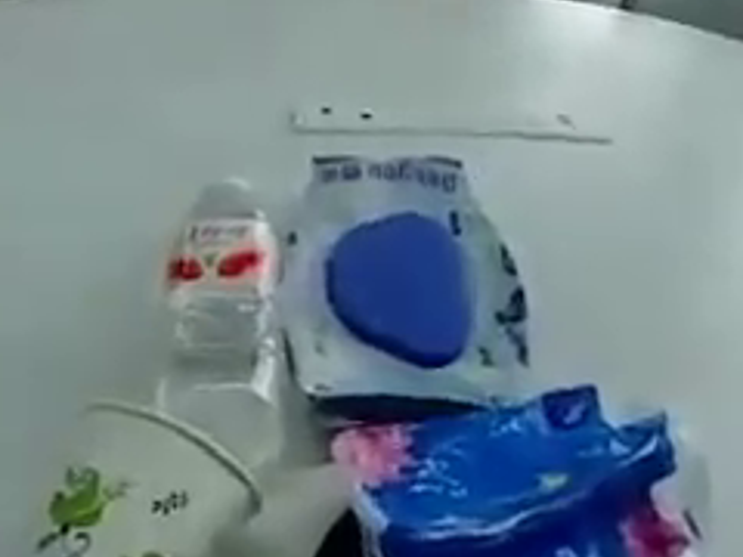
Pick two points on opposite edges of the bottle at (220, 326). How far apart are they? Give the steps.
Actual span ~ 4.1 cm
Edge pixels: (175, 328), (274, 325)
Span in pixels = sqrt((274 - 175)**2 + (328 - 325)**2) = 99 px
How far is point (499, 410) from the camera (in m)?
0.27
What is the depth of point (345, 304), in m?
0.33
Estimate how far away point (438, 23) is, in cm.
76.6
